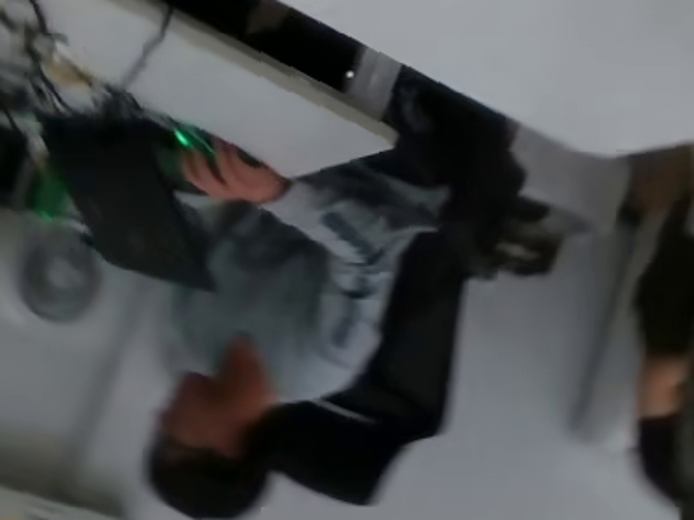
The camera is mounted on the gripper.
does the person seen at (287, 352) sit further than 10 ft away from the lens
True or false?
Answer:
false
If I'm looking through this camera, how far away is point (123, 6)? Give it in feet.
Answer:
4.0 ft
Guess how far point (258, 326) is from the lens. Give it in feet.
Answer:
7.6 ft
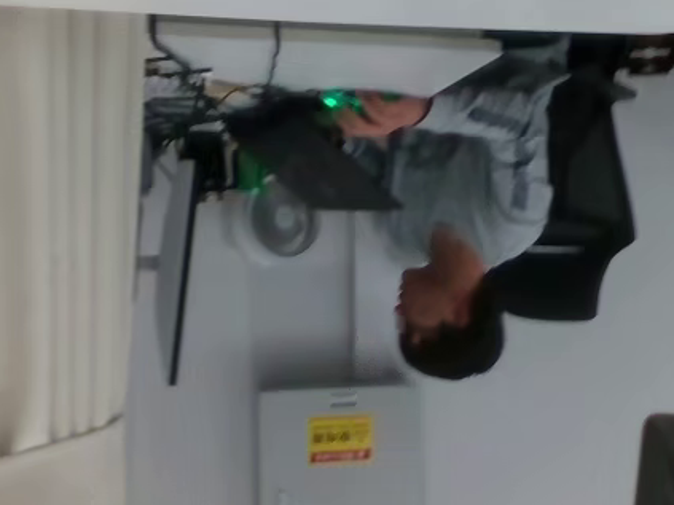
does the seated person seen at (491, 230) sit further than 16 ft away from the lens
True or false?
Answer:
false
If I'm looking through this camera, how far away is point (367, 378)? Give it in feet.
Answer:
12.0 ft
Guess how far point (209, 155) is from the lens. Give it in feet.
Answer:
7.8 ft
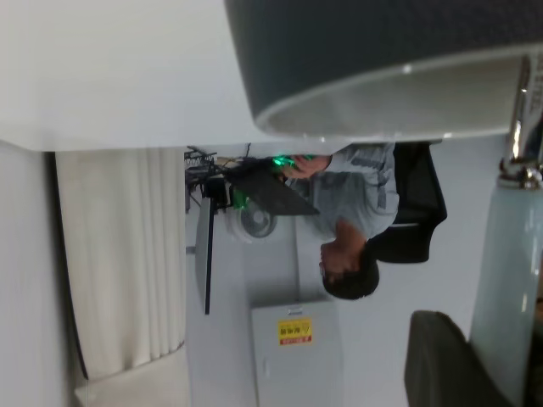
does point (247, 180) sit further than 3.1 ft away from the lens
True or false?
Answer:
true
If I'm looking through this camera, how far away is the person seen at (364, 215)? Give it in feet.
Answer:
7.4 ft
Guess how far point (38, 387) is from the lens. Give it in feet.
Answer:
2.3 ft
